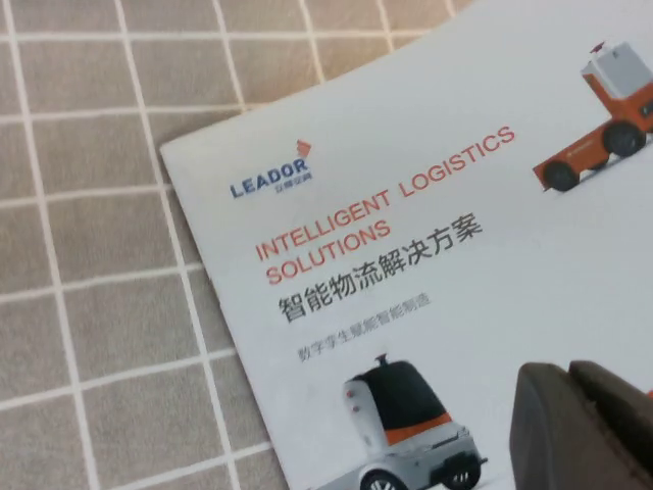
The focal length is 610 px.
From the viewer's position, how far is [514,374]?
313 mm

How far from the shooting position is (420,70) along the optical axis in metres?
0.39

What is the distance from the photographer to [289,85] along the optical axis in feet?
1.16

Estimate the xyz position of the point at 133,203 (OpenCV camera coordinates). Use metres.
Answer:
(-0.089, -0.023, 0.289)

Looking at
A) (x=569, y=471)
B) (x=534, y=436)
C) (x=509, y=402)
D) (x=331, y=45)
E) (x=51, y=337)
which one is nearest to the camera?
(x=569, y=471)

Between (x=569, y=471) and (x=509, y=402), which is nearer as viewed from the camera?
(x=569, y=471)

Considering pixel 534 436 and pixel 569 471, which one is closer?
pixel 569 471

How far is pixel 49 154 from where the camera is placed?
28.6cm

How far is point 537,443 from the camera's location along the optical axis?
0.10 meters

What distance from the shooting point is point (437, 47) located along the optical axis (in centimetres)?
40.4

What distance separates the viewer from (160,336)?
0.27 metres

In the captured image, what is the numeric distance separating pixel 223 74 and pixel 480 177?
0.16 m

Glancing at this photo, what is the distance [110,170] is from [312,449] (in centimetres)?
15.8

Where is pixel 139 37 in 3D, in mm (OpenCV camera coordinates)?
(-98, -116, 332)

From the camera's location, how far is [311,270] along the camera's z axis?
0.994ft

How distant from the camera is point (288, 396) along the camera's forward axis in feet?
0.89

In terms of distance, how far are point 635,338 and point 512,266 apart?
8.1 cm

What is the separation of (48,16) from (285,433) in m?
0.24

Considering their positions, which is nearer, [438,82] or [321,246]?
[321,246]

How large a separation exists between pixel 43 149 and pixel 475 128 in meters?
0.25

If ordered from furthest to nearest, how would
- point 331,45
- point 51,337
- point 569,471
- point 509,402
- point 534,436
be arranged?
1. point 331,45
2. point 509,402
3. point 51,337
4. point 534,436
5. point 569,471

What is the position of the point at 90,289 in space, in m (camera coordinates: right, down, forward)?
(-0.099, 0.015, 0.265)

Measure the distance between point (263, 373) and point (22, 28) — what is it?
21.1 cm
